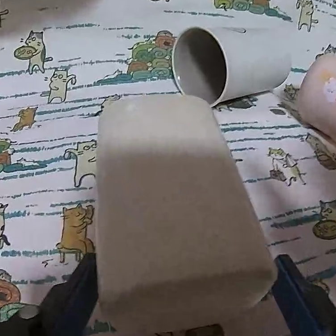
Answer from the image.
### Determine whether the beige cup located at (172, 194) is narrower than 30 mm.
no

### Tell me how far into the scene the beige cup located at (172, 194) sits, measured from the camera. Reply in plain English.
From the viewpoint of this photo, the beige cup located at (172, 194) is 100 mm away.

